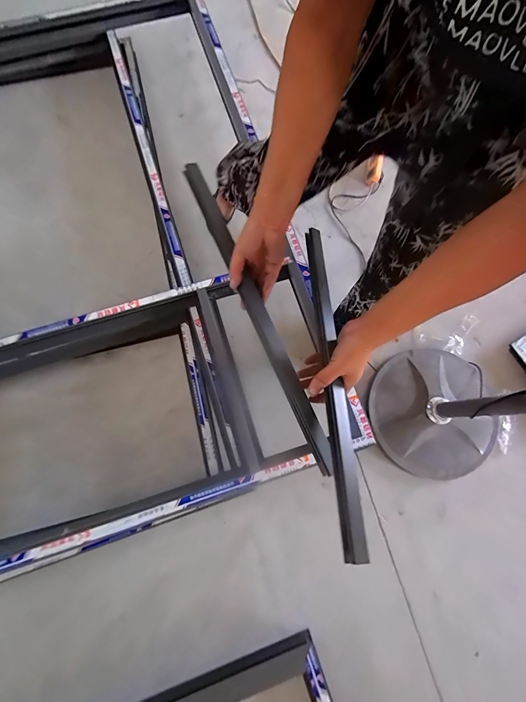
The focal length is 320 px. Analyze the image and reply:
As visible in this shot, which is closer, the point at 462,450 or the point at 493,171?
the point at 493,171

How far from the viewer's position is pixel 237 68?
1.587 metres

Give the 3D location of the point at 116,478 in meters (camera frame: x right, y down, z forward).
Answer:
(-0.495, 0.430, 1.082)

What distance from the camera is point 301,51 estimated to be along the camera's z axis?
14.05 inches

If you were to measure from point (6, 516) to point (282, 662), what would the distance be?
105.9 cm

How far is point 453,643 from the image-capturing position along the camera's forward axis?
38.25 inches

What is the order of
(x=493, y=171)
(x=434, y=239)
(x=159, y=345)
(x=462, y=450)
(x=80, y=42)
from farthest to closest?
(x=80, y=42)
(x=159, y=345)
(x=462, y=450)
(x=434, y=239)
(x=493, y=171)

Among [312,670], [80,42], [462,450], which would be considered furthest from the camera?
[80,42]

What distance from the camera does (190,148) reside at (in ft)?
4.728

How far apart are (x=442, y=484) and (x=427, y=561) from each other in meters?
0.247

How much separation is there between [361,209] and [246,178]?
2.806 feet

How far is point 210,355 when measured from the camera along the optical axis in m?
1.041

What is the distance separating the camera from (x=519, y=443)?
1.152 meters

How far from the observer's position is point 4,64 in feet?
4.705

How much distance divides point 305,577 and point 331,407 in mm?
837

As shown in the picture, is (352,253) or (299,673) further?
(352,253)

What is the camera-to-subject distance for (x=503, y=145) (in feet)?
1.412

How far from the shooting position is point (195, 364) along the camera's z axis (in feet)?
3.631

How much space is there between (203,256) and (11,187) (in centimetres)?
106.1

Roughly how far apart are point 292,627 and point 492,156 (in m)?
1.236

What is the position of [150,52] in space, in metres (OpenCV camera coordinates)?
(-0.528, -1.405, 1.505)

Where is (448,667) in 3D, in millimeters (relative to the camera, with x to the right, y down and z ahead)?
(548, 935, 957)

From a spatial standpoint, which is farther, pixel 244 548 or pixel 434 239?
pixel 244 548
